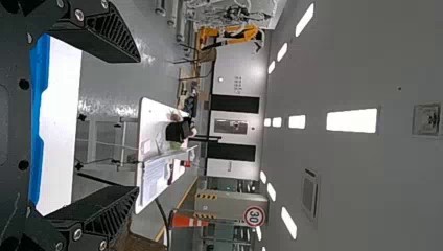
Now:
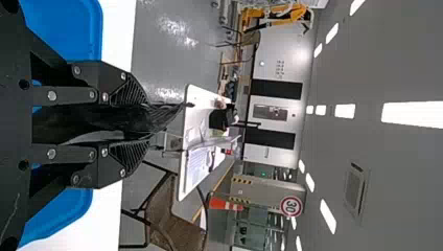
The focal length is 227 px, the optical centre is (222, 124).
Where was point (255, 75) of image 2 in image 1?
[214, 91]
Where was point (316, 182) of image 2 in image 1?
[276, 191]
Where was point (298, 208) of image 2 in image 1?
[261, 217]
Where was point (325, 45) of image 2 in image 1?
[277, 62]
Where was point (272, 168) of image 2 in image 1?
[235, 182]
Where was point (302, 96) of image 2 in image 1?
[260, 110]
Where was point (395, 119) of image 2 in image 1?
[337, 127]
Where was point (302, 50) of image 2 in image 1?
[257, 67]
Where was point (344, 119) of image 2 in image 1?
[297, 129]
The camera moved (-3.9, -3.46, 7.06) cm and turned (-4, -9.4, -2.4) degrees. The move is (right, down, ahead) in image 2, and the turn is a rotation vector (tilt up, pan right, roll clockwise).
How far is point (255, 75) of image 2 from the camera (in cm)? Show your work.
In image 1: (214, 91)
Lens distortion: small
Corrected for the turn = (214, 91) rotated by (4, 9.4, 2.4) degrees = (253, 75)
Parallax in x = 253 - 255 = -2 px, too small to triangulate
Estimated depth ~ 935.3 cm
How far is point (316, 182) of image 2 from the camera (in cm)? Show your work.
In image 1: (276, 191)
Lens distortion: small
Corrected for the turn = (276, 191) rotated by (4, 9.4, 2.4) degrees = (313, 180)
Parallax in x = 313 - 316 = -3 px, too small to triangulate
Estimated depth ~ 627.6 cm
